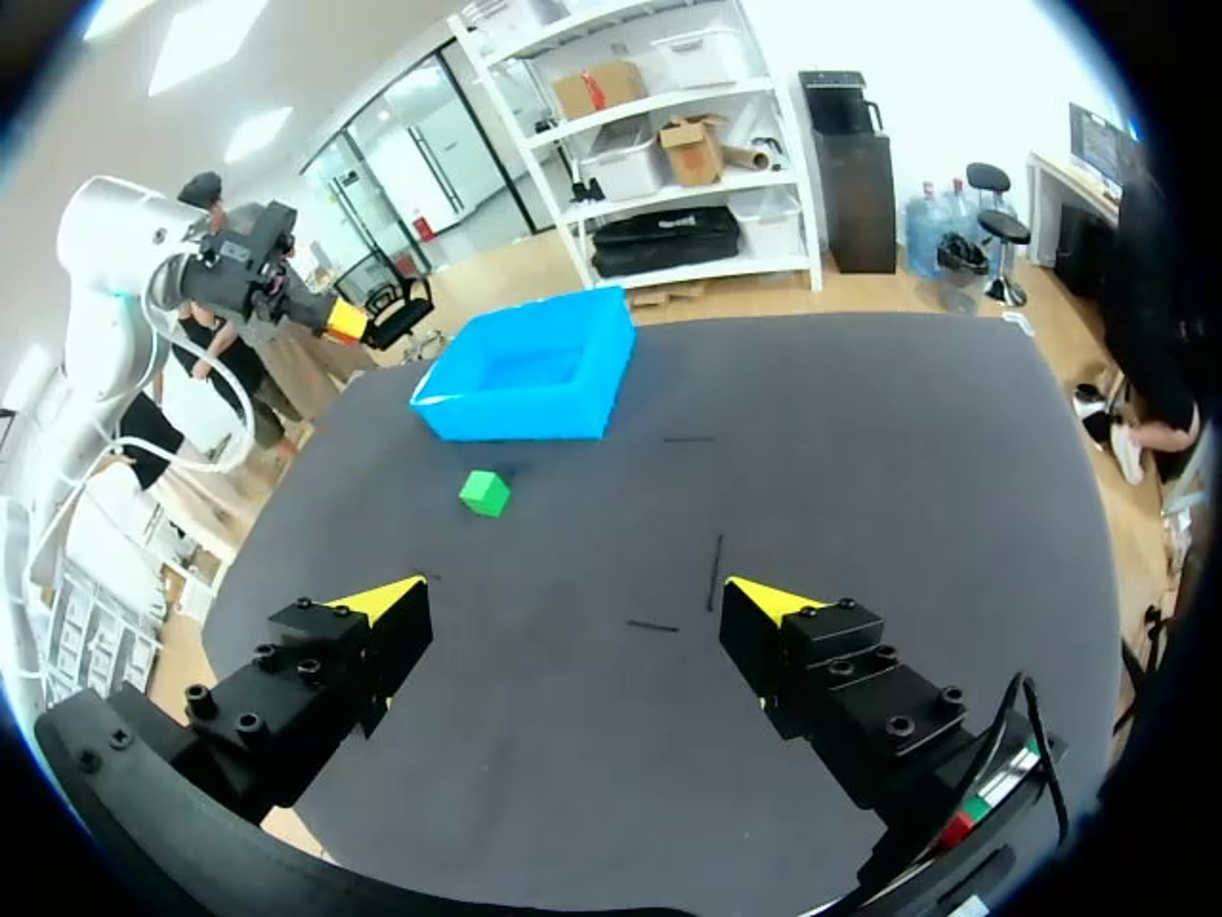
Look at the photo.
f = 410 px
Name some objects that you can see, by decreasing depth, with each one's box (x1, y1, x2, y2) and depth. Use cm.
black case: [592, 206, 741, 277]; 161.3 cm
white metal shelf: [596, 254, 811, 288]; 157.7 cm
clear plastic storage box: [580, 117, 668, 201]; 128.8 cm
white metal shelf: [561, 166, 796, 225]; 124.8 cm
cardboard box: [659, 115, 724, 187]; 118.2 cm
blue plastic bin: [411, 287, 636, 441]; 49.9 cm
green cube: [460, 470, 510, 518]; 35.9 cm

